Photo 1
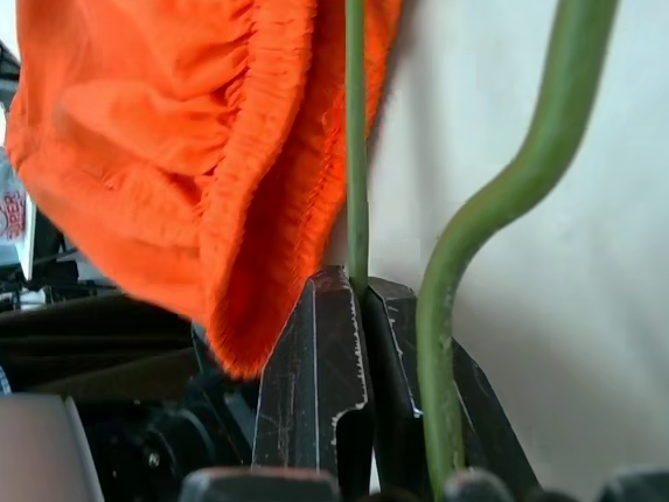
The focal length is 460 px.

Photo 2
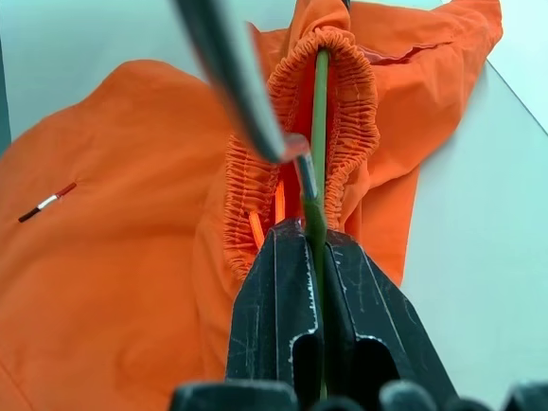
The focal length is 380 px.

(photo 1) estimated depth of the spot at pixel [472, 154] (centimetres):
9.6
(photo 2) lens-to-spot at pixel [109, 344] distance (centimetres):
18.9
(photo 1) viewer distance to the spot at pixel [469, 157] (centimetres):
9.7
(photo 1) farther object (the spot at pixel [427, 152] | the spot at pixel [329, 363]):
spot at pixel [427, 152]
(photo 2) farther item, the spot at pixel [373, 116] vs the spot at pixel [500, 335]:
spot at pixel [500, 335]
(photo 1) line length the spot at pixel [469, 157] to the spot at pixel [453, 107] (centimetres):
1.1
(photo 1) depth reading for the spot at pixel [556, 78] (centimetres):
4.7
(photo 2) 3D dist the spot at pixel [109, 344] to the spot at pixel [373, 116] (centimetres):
16.8
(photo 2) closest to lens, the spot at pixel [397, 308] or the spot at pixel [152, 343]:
spot at pixel [397, 308]
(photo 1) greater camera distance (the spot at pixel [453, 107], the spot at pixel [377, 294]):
spot at pixel [453, 107]
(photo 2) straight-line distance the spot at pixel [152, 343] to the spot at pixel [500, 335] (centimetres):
18.7
